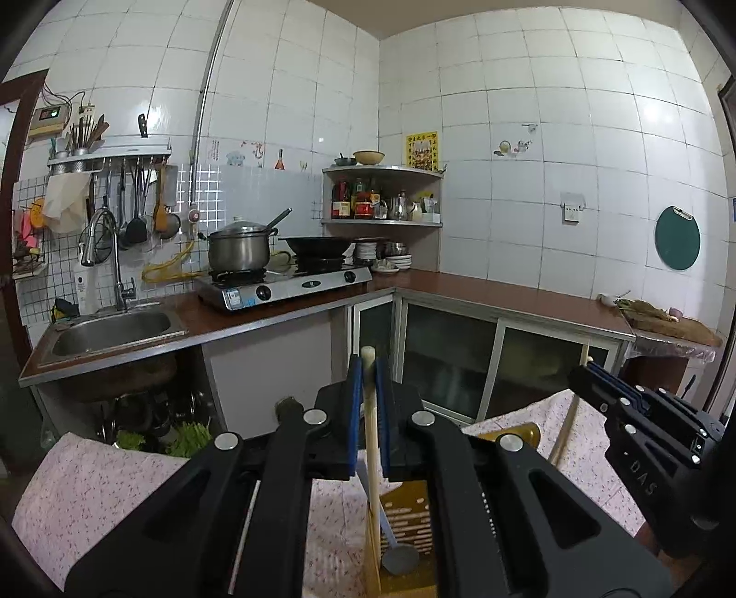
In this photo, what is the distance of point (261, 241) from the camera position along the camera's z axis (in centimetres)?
99.4

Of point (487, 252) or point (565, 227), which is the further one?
point (487, 252)

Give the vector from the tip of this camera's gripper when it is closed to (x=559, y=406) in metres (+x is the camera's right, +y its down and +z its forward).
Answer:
(0.355, 0.175, 0.278)

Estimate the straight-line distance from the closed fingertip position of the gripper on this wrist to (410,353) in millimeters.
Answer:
1345

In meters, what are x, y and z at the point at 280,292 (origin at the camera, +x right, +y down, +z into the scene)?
(-0.305, -0.002, 0.963)

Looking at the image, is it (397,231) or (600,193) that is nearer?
(600,193)

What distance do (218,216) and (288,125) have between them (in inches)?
26.38

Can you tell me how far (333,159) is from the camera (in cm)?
169.1

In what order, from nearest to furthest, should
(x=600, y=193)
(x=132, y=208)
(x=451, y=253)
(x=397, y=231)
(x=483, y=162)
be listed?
1. (x=132, y=208)
2. (x=600, y=193)
3. (x=483, y=162)
4. (x=451, y=253)
5. (x=397, y=231)

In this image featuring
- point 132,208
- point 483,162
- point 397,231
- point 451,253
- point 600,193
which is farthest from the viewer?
point 397,231

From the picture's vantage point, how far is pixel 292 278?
1.027m

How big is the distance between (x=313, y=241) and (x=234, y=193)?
1.633 ft

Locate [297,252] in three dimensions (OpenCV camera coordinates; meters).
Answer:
(-0.321, -0.186, 1.268)

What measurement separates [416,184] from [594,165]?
1.165 meters

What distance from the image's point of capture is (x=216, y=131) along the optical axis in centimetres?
107.8

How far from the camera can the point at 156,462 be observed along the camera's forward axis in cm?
25.6

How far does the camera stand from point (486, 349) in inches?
44.62

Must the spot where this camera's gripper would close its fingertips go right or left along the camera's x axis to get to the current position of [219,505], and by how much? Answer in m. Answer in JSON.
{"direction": "left", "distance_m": 0.034}

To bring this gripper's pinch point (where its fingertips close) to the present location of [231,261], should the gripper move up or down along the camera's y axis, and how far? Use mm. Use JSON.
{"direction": "up", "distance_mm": 149}

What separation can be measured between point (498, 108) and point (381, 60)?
3.742ft

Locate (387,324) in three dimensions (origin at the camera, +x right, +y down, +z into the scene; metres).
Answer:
(0.098, 0.152, 1.400)

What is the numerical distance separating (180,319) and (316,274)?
1.801ft

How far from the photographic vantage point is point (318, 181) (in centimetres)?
163.6

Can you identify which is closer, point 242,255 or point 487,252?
point 242,255

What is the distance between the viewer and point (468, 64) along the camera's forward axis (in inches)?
53.80

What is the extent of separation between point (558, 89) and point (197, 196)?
2.057m

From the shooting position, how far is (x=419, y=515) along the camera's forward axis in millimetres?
161
